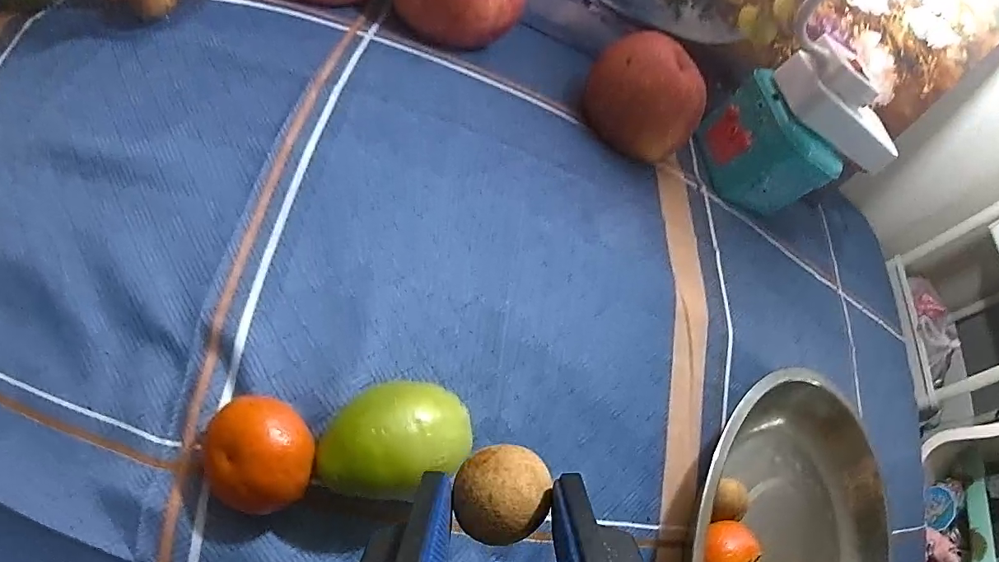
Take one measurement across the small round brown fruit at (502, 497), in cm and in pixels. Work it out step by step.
Actual size ≈ 2.5 cm
Endpoints: (502, 444), (502, 545)
Size in pixels = 545 - 444 = 101 px
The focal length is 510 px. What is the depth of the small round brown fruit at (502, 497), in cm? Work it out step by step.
Distance from the camera = focal length × actual size / size in pixels = 510 × 2.5 / 101 = 12.6 cm
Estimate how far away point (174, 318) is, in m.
0.15
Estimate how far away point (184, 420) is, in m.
0.14
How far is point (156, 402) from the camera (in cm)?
14.2
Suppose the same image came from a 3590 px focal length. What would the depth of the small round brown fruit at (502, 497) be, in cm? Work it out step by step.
Distance from the camera = focal length × actual size / size in pixels = 3590 × 2.5 / 101 = 88.9 cm
